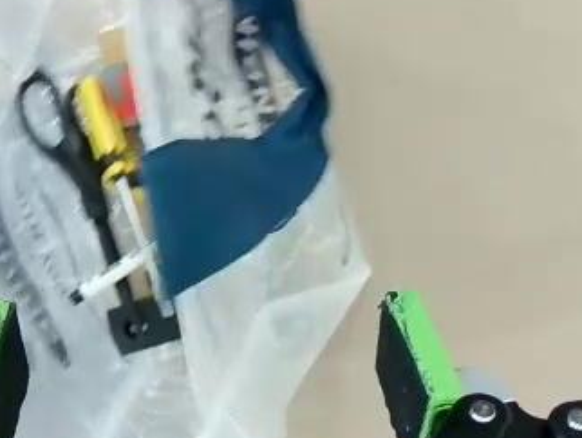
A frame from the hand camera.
Input: Compute the depth of the surface at <324, 15> in camera coordinates. Write numbers in words.
Output: Forty-five centimetres.
Input: Compute the depth of the surface at <362, 219> in camera coordinates. Write numbers in words.
Output: Forty-five centimetres.
Input: Compute the depth of the surface at <127, 181> in camera coordinates. Write numbers in words.
Output: Forty-two centimetres.
Input: Compute the depth of the surface at <499, 69> in camera coordinates. Write numbers in words.
Output: Forty-three centimetres.
Input: Compute the depth of the surface at <445, 147> in camera coordinates. Write numbers in words.
Output: Forty-four centimetres.
Input: Compute the depth of the surface at <338, 102> in camera coordinates. Write numbers in words.
Output: Forty-five centimetres.
Input: How far does the surface at <575, 75> lie from the point of view of this shot? Write numbers in words.
Output: Forty-two centimetres.
